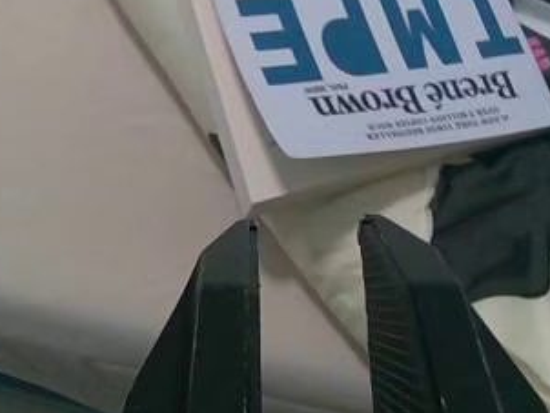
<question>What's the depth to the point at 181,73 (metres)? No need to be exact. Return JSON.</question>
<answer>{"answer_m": 0.33}</answer>
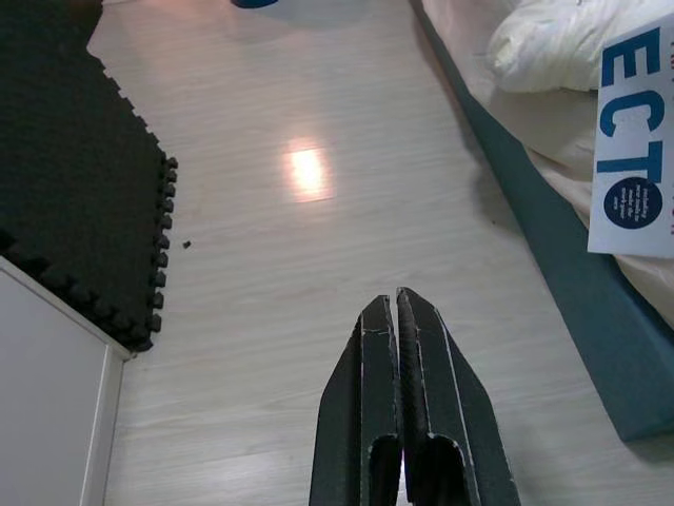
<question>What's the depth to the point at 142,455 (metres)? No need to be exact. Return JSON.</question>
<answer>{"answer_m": 0.80}</answer>
